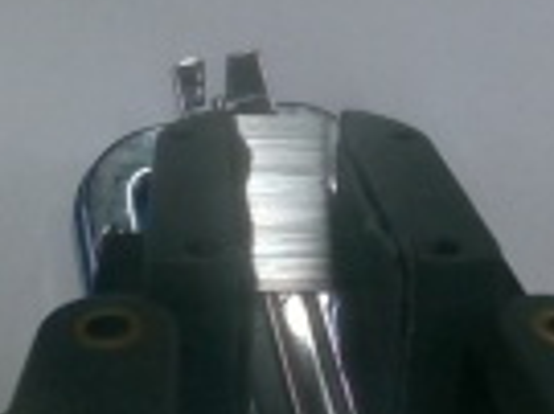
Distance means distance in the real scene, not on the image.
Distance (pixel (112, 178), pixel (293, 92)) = 5 centimetres
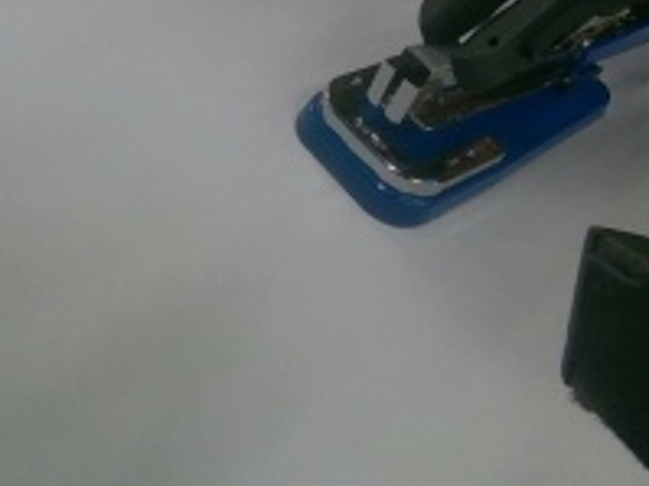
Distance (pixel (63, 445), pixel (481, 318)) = 13 centimetres
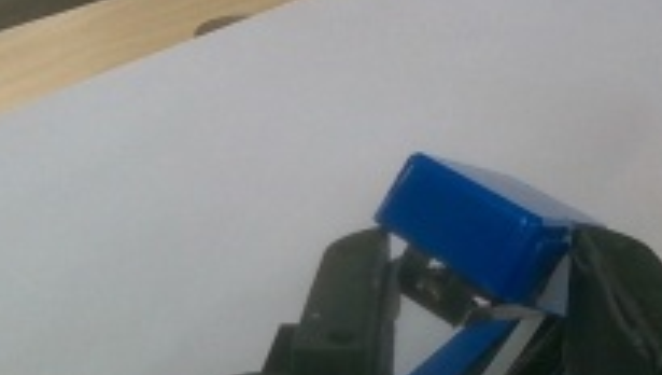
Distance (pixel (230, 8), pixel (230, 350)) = 27 centimetres
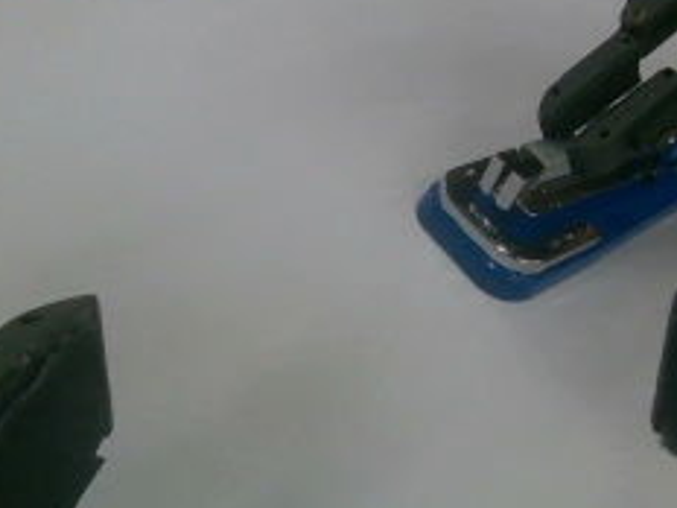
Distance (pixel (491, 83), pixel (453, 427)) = 21 centimetres
